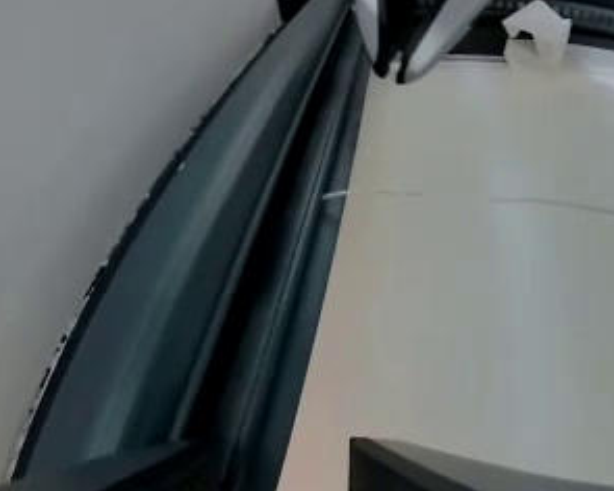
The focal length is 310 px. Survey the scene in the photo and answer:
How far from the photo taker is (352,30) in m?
0.351

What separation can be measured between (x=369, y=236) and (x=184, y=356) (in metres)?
0.178

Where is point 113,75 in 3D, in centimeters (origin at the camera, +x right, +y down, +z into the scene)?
(-13.6, -12.6, 19.4)

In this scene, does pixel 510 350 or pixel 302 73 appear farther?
pixel 302 73

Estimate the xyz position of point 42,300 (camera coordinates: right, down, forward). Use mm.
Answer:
(-157, 28, 149)

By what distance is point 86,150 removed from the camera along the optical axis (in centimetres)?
17.9

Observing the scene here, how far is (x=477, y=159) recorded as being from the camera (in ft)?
0.900

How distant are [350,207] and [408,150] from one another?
9.2 centimetres

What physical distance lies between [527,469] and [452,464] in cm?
12.3

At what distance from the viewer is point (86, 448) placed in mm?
77

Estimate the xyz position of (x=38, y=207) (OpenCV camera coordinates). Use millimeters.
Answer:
(-155, -27, 148)

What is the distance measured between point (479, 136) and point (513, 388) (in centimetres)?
24.5

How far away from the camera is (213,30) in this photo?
11.84 inches

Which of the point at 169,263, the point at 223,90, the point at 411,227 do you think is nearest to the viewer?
the point at 169,263

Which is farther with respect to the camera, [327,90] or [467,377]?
[327,90]

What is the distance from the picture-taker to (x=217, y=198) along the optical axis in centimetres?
13.7

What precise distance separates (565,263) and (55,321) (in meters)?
0.345

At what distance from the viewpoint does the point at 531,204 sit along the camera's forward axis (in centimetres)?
23.0

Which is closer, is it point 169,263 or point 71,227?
point 169,263

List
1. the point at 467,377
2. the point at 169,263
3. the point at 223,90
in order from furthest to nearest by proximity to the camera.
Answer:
the point at 223,90 > the point at 467,377 > the point at 169,263

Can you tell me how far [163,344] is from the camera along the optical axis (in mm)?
96

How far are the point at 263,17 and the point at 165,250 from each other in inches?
16.94

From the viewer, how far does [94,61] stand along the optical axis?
0.579ft
